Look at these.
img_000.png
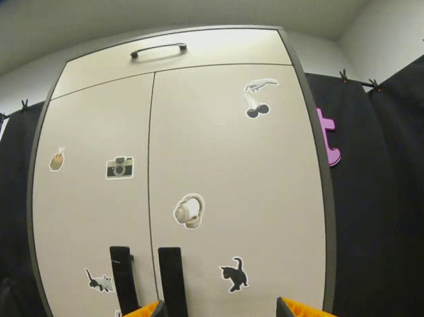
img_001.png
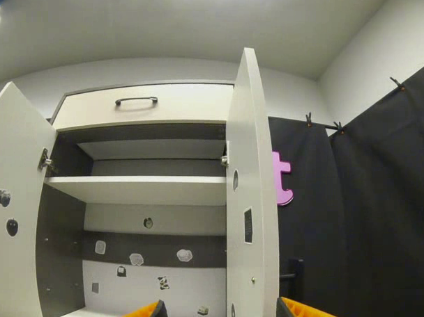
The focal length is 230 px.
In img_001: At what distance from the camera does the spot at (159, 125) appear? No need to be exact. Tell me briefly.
504mm.

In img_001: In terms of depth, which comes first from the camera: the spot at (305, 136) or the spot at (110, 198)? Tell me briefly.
The spot at (110, 198), it seems.

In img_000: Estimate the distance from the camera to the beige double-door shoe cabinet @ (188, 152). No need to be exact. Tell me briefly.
Roughly 343mm.

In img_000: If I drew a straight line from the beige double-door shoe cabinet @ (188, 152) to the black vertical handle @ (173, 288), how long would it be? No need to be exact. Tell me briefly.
Straight line: 226mm.

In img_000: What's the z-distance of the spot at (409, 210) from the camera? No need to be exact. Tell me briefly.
Close to 649mm.

